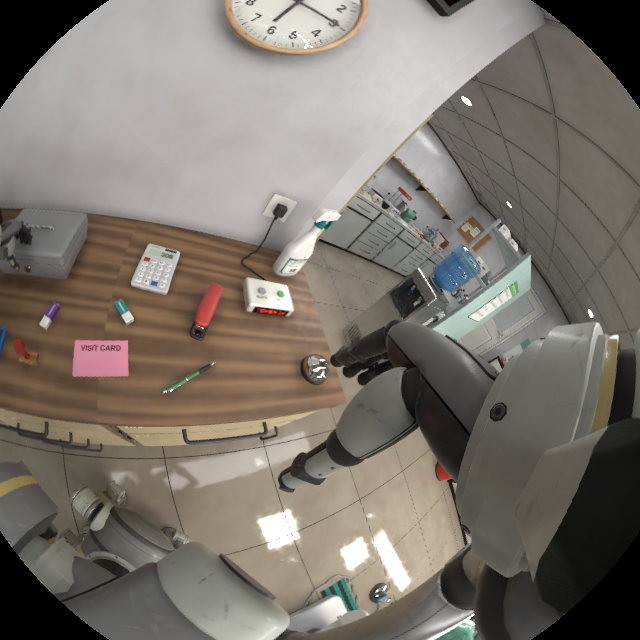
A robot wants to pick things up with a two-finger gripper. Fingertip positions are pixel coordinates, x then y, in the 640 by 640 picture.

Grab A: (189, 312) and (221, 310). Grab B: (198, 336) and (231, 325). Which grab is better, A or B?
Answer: A

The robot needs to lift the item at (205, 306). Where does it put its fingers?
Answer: [[196, 303], [218, 312]]

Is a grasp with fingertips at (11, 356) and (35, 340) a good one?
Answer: Yes

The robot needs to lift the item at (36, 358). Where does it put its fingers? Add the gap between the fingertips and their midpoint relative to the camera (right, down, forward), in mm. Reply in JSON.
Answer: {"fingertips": [[22, 367], [24, 338]], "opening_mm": 58, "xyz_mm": [-538, 60, 155]}

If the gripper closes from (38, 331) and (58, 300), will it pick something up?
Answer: Yes

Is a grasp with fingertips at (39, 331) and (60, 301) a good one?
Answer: Yes

